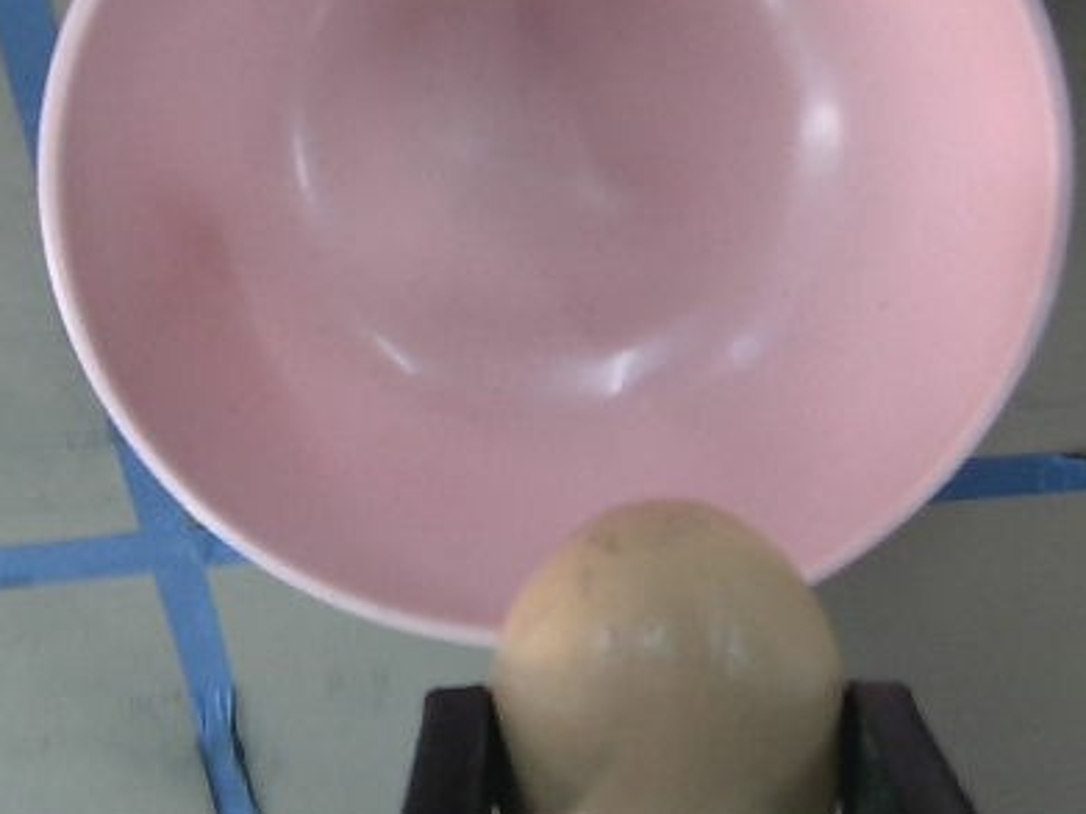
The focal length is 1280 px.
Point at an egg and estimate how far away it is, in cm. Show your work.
Pixel: (670, 679)
Edges: (504, 729), (837, 729)
Apparent size = 837 - 504 = 333 px
Physical size: about 3.8 cm
Distance = focal length * physical size / apparent size = 1280 * 3.8 / 333 = 14.6 cm
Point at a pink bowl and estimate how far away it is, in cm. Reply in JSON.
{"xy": [559, 109], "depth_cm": 23.7}
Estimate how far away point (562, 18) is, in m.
0.231
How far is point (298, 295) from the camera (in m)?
0.225
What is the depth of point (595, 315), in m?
0.245
